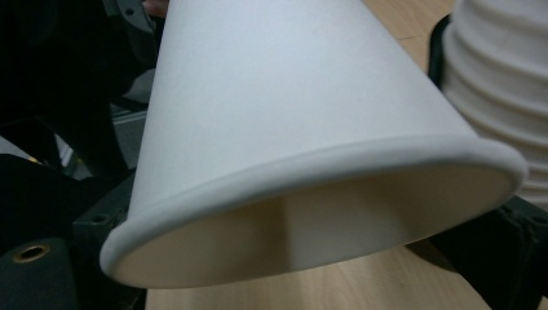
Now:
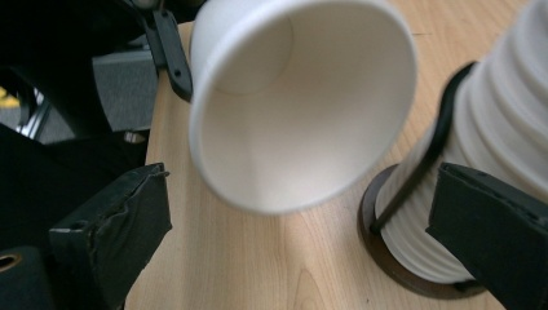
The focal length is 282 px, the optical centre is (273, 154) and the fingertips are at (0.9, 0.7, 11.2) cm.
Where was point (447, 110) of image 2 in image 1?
[437, 50]
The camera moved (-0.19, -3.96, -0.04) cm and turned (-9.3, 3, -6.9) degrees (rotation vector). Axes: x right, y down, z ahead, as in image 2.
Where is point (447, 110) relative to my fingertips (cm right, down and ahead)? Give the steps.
In image 1: (437, 50)
Lens distortion: small
With the camera's turn undone = (437, 50) rotated by (9.3, -3, 6.9) degrees = (443, 20)
Shift in y = 20 − 110 = -90 px
Pixels from centre = 20 − 154 = -134 px
Depth = (focal length × move down − pixels from centre × move ahead) ÷ shift = (282 × (-3.96) − (-134) × (-0.04)) ÷ (-90) = (-1116.72 − 5.36) ÷ (-90) = -1122.08 ÷ (-90) = 12.5 cm
Right of the camera = (x − centre x) × depth ÷ focal length = (447 − 273) × 12.5 ÷ 282 = 7.7 cm
Down from the camera = (y − centre y) × depth ÷ focal length = (110 − 154) × 12.5 ÷ 282 = -2.0 cm
From the fingertips = (right, down, depth) − fingertips = (7.7, -2.0, 12.5) − (0.9, 0.7, 11.2) = (6.8, -2.7, 1.3) cm
Would the fingertips close on that exact spot? no
